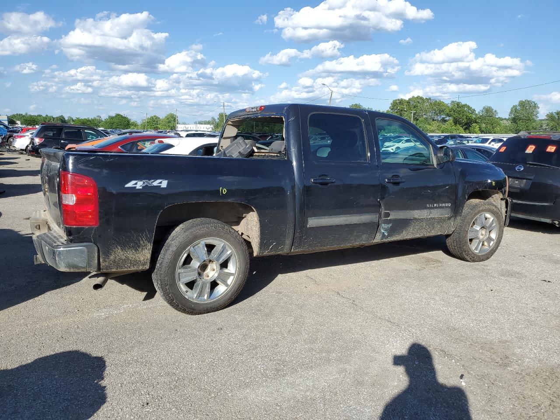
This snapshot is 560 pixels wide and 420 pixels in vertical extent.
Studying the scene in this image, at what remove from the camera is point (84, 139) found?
788 inches

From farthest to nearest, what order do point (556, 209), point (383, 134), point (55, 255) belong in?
point (556, 209) → point (383, 134) → point (55, 255)

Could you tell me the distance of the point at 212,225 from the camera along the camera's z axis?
4121 mm

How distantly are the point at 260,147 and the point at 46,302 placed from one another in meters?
2.71

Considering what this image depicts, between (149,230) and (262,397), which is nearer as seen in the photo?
(262,397)

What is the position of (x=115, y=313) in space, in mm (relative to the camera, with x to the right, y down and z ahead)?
(-1518, 960, 4199)

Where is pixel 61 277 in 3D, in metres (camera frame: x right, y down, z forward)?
(-2.44, 0.75, 5.07)

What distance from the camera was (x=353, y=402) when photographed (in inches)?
115

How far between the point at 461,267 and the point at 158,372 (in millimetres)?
4284

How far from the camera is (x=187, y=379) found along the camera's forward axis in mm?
3129

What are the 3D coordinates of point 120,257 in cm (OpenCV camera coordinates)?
(-134, 40, 380)

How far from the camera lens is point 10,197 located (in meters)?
10.8

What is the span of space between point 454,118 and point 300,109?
237 ft

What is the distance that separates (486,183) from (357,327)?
3.18m

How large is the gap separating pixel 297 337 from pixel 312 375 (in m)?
0.58

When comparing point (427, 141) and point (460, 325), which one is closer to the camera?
point (460, 325)

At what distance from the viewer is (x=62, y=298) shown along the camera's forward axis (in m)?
4.50

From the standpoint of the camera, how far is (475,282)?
5.34 m

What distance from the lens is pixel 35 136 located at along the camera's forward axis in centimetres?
2059

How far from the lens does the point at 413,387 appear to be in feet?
10.2

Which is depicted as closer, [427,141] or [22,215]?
[427,141]

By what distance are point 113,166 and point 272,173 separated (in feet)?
4.77

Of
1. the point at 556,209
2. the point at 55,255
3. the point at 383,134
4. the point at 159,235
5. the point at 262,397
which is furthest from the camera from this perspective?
the point at 556,209
